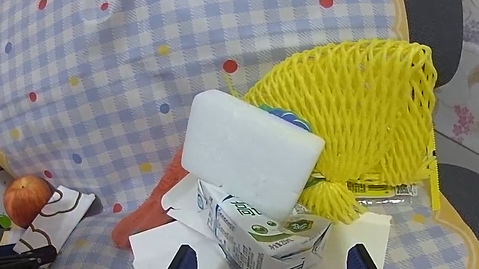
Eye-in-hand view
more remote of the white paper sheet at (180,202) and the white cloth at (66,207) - the white cloth
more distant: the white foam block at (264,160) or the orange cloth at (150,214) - the orange cloth
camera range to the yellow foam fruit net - 7.6 inches
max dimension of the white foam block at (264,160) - 3.9 inches
